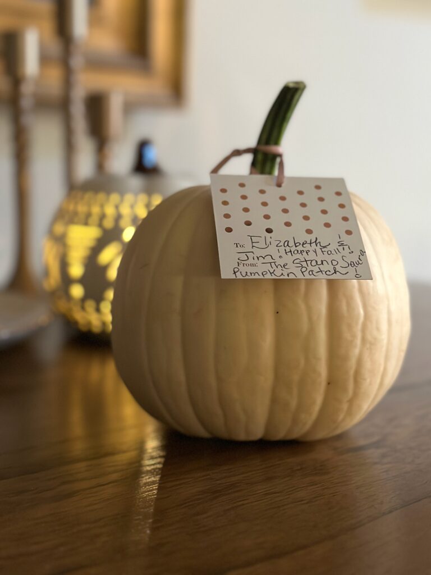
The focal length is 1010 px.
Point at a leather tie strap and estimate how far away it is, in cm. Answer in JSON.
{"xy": [252, 150], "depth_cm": 55.6}
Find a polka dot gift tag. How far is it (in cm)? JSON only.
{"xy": [287, 228], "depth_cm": 52.4}
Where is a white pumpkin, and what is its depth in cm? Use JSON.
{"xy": [255, 333], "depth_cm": 50.6}
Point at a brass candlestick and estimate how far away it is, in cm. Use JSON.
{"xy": [21, 113], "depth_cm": 83.6}
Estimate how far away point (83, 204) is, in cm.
72.4
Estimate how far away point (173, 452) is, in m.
0.532
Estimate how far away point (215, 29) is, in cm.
113.2
